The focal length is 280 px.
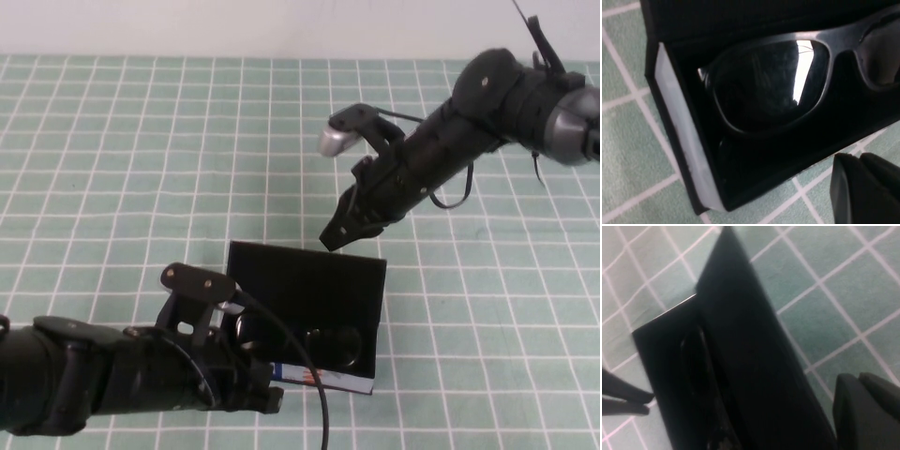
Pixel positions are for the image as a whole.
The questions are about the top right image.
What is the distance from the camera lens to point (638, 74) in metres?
0.138

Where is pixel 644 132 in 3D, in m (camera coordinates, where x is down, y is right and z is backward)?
(0.008, -0.050, -0.135)

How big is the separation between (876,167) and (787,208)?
0.073 metres

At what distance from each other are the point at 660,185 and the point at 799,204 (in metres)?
0.078

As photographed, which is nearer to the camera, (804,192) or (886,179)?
(886,179)

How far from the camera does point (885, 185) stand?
0.279ft

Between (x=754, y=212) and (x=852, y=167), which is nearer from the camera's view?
(x=852, y=167)

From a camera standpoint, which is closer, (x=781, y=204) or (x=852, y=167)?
(x=852, y=167)

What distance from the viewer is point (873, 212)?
67 millimetres

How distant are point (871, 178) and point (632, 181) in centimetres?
10.0

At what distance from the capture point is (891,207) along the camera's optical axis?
0.070m

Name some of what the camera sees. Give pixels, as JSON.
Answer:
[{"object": "glasses", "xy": [779, 84]}]

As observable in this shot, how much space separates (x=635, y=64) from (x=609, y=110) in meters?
0.025

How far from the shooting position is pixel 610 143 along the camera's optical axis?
0.419 feet

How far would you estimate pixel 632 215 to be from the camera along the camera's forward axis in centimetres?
12.5

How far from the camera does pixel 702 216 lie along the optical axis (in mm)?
139

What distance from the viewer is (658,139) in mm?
136

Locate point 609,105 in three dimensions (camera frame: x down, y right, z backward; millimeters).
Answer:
(-5, -64, -131)
